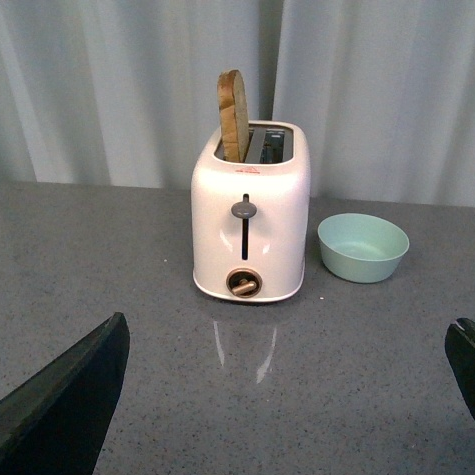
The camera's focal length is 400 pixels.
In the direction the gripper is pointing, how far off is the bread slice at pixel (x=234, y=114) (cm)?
36.6 centimeters
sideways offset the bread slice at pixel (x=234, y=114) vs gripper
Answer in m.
0.023 meters to the left
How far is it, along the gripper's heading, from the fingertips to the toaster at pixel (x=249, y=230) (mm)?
280 millimeters
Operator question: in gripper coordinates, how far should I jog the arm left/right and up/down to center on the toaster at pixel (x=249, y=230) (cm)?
0.7 centimeters to the left, 11.9 centimeters down
